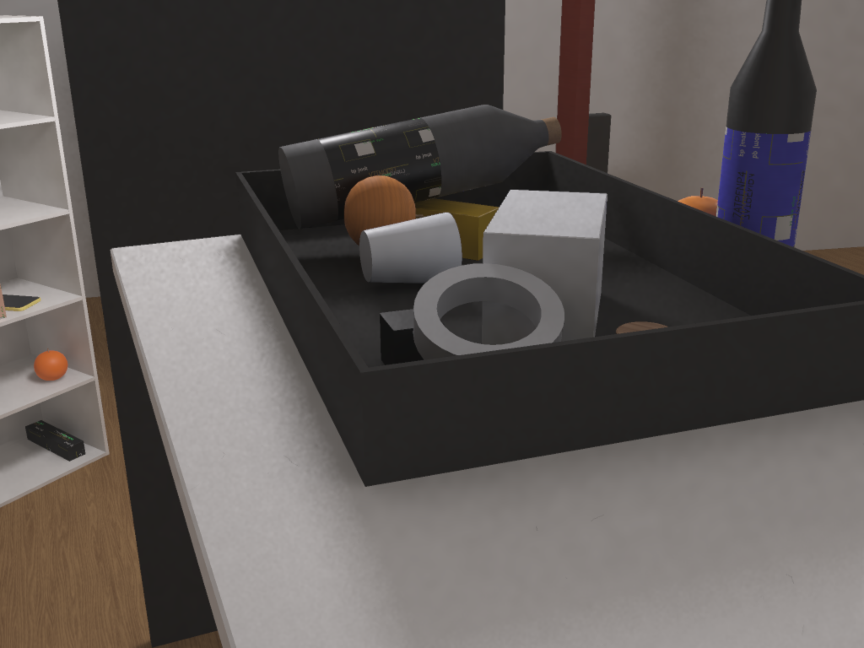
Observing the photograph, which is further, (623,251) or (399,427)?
(623,251)

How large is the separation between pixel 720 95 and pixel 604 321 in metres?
2.98

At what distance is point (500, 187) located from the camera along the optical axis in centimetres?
115.5

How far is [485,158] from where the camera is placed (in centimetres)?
97.1

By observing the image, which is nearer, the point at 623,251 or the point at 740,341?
the point at 740,341

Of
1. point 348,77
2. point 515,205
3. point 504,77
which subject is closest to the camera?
point 515,205

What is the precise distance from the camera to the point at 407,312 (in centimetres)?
70.4

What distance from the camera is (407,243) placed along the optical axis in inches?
33.21

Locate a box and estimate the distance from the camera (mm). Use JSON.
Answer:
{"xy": [550, 255], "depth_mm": 700}

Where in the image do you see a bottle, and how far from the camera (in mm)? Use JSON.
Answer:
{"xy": [411, 158], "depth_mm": 946}

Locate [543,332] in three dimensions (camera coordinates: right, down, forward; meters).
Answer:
(0.079, 0.006, 0.640)

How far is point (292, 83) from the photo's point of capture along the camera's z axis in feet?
4.41

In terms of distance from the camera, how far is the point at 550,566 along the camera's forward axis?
0.47 meters

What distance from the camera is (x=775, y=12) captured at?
809mm

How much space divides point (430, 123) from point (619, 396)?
48.0cm

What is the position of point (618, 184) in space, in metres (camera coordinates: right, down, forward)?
(0.205, -0.154, 1.000)

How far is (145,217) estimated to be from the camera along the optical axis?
132.5 cm

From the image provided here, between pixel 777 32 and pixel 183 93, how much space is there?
0.82 meters

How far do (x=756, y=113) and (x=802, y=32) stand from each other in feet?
9.85
